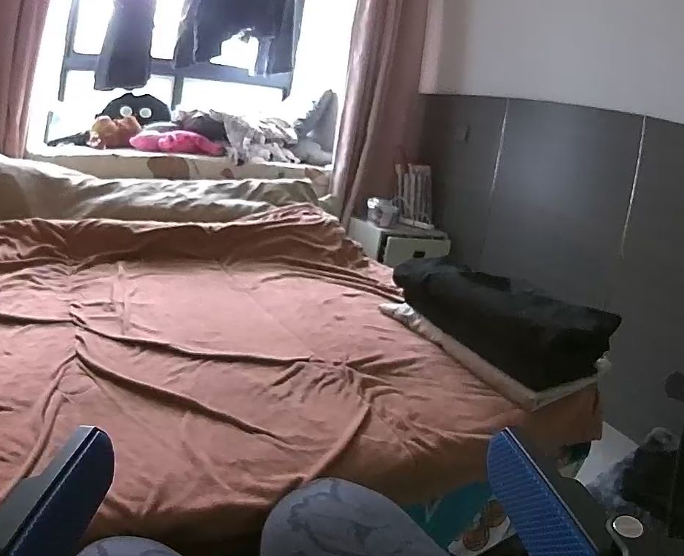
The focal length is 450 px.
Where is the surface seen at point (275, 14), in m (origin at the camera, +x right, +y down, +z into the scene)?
(-0.328, -1.438, 2.141)

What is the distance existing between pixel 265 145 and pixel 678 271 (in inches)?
75.50

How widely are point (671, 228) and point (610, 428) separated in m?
0.785

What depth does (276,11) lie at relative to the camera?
213.4 cm

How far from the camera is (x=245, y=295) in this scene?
941 millimetres

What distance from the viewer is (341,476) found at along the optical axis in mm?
468

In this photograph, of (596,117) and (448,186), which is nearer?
(596,117)

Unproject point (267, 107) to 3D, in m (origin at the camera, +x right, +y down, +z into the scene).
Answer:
(-0.419, -1.010, 2.510)

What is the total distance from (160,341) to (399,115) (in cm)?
187.3

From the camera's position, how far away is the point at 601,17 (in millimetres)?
1405

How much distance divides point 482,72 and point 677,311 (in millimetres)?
1421

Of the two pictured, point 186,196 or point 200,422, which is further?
point 186,196

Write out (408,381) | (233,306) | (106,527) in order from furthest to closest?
(233,306) → (408,381) → (106,527)

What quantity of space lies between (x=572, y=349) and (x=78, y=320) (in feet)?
2.739

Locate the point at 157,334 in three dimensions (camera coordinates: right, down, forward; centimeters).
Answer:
(-30.3, 9.2, 69.5)

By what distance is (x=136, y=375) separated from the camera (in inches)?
22.10

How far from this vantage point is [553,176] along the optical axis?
1.710 metres

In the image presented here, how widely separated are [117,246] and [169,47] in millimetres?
1603

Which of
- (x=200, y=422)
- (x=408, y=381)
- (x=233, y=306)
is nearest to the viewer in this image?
(x=200, y=422)

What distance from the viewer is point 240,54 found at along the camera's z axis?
230.7cm

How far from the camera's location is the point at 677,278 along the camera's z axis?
4.155 feet

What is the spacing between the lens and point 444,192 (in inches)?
88.25
